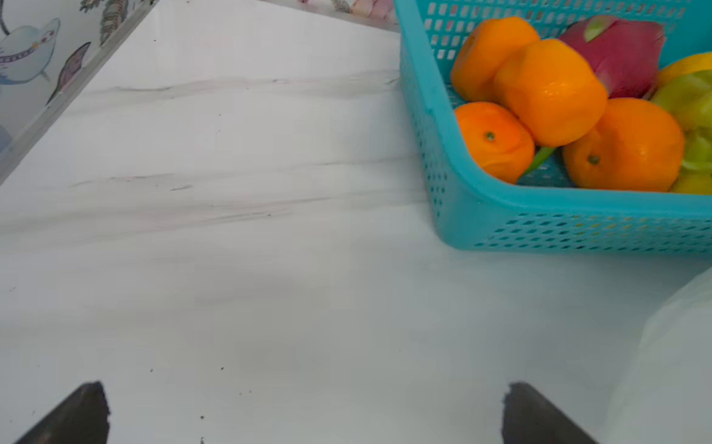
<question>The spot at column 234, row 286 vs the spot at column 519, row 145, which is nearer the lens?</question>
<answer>the spot at column 234, row 286</answer>
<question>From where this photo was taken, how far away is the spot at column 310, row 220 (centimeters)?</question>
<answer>30.2 cm</answer>
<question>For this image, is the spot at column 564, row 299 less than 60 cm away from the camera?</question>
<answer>yes</answer>
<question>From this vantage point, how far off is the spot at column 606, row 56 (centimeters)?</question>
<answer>34.6 cm</answer>
